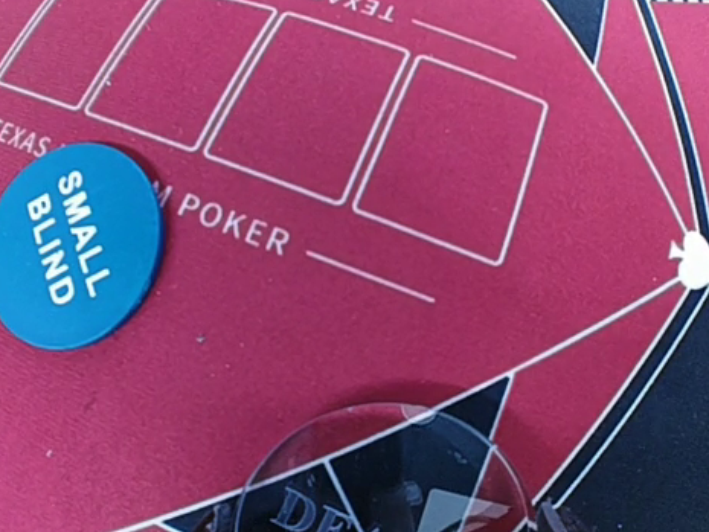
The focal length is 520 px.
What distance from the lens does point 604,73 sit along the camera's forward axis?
0.407ft

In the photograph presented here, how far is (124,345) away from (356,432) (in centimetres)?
5.3

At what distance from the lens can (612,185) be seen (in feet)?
0.38

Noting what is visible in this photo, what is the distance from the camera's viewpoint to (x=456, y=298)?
109 mm

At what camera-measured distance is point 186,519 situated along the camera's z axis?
9.7 centimetres

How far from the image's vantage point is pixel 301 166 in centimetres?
11.5

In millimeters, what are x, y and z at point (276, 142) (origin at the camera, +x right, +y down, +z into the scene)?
(-18, -28, 116)

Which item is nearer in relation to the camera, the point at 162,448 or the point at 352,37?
the point at 162,448

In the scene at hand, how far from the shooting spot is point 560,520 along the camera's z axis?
8.0cm

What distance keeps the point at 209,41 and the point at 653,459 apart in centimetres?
15.1

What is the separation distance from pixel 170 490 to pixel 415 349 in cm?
6.1

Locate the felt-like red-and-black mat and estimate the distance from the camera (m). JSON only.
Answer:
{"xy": [526, 358], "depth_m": 0.106}

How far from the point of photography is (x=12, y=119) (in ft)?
0.38

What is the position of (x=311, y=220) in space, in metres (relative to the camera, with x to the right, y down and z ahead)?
(-0.009, -0.010, 0.112)

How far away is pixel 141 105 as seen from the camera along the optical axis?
11.8 centimetres

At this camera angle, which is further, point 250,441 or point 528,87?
point 528,87

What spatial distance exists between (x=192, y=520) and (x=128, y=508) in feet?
0.05
